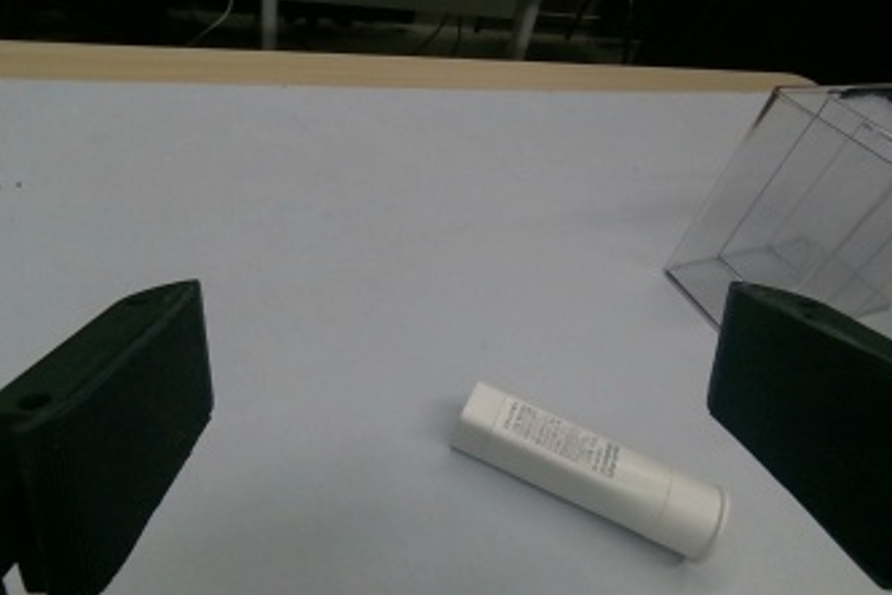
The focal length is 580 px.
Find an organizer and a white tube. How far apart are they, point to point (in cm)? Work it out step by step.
Organizer: at (826, 205), depth ≈ 23.8 cm
White tube: at (590, 470), depth ≈ 19.2 cm
Difference in the image plane ≈ 14.7 cm
Depth difference = 23.8 - 19.2 = 4.6 cm
Distance = √(difference in the image plane² + depth difference²) = √(14.7² + 4.6²) = 15.4 cm
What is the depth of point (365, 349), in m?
0.24
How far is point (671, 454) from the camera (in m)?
0.23
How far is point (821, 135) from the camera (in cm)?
24.2
